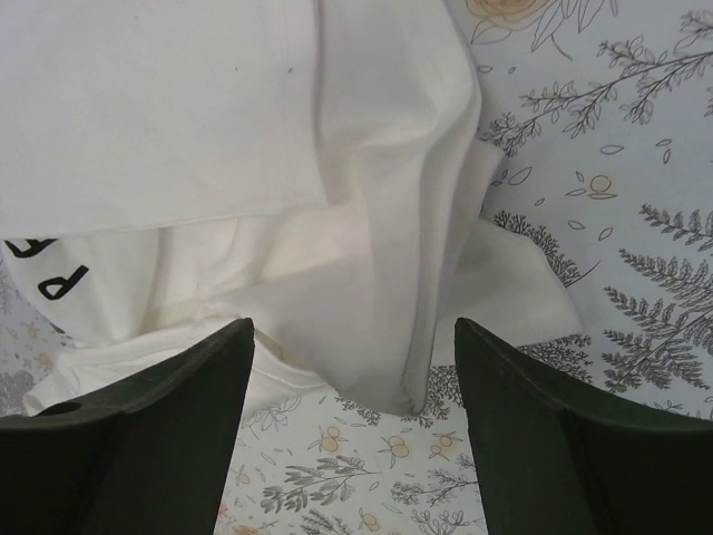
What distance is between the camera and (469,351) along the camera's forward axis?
0.430 feet

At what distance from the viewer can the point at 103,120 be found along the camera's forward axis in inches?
8.29

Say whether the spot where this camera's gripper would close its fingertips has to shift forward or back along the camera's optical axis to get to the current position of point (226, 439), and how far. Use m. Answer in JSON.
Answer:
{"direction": "back", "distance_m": 0.028}

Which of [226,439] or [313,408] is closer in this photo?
[226,439]

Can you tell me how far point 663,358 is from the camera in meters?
0.193

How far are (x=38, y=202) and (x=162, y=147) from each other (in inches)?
2.88

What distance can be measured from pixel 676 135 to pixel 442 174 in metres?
0.102

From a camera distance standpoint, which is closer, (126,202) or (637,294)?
(637,294)

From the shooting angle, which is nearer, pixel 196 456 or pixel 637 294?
pixel 196 456

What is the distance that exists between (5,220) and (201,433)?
7.88 inches

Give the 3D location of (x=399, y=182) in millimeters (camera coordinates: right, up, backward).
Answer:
(13, 28, -137)

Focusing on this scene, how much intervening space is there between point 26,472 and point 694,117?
21.7 centimetres

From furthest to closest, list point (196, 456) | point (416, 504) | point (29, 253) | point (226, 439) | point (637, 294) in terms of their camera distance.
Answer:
point (416, 504)
point (29, 253)
point (637, 294)
point (226, 439)
point (196, 456)

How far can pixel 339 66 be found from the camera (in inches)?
8.03

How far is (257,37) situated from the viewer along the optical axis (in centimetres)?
19.6

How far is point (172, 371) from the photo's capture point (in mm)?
95

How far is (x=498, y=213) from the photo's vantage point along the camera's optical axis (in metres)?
0.200

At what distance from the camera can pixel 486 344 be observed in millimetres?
115

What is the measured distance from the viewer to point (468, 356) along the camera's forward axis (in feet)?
0.435

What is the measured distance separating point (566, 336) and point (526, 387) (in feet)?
0.442

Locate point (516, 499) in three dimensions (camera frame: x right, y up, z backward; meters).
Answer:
(0.034, -0.049, -0.093)

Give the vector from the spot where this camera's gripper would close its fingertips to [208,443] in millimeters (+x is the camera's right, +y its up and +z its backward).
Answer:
(-35, -23, 43)

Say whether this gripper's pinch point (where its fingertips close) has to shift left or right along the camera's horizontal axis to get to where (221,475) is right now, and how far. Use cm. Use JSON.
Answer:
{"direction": "left", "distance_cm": 3.5}

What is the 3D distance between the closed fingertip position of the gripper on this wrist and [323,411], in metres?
0.144

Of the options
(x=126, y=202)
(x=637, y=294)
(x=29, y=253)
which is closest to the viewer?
(x=637, y=294)

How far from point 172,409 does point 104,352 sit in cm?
23.6

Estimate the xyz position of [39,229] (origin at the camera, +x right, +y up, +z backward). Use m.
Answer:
(-0.163, 0.022, -0.223)
